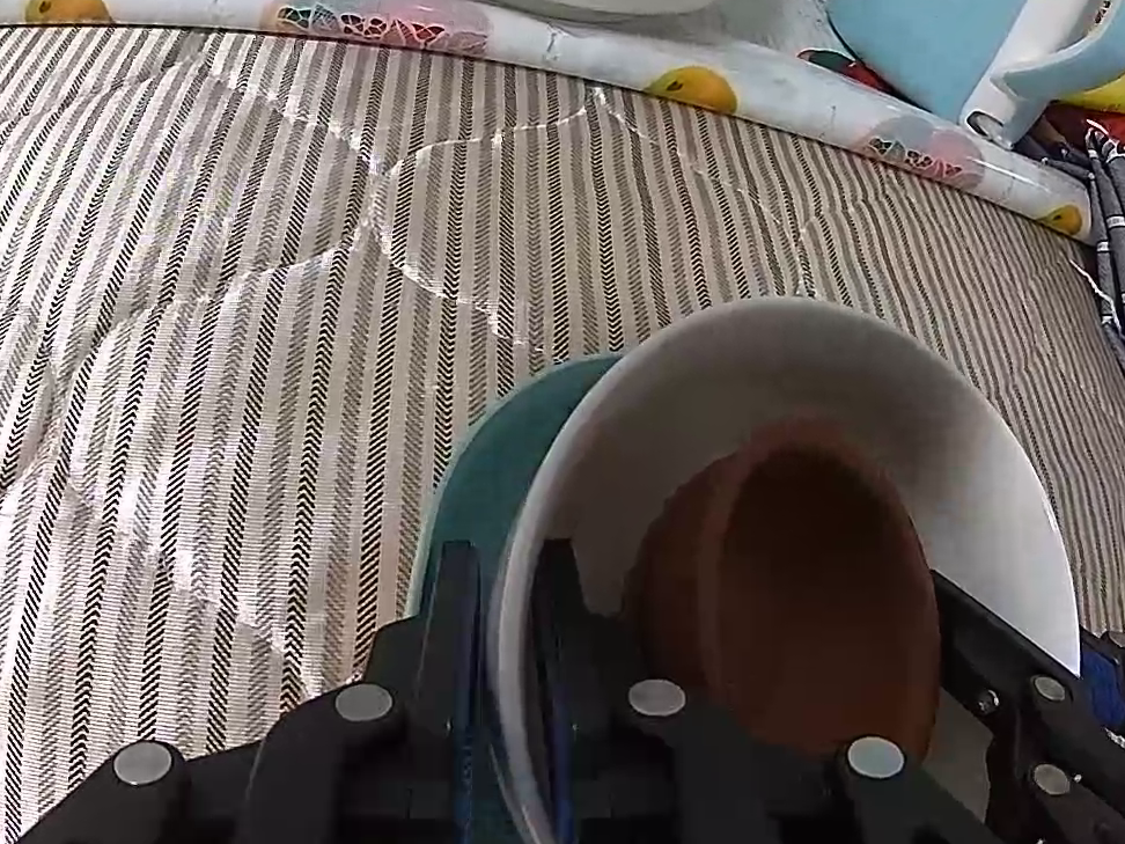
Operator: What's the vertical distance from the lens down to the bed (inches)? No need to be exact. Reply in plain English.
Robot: It's 6 inches up.
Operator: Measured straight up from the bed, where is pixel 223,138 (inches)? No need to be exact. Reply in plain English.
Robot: It's 0 inches up.
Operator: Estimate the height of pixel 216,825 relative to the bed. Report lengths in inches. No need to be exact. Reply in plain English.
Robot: It's 3 inches up.
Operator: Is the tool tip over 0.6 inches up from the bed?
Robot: Yes.
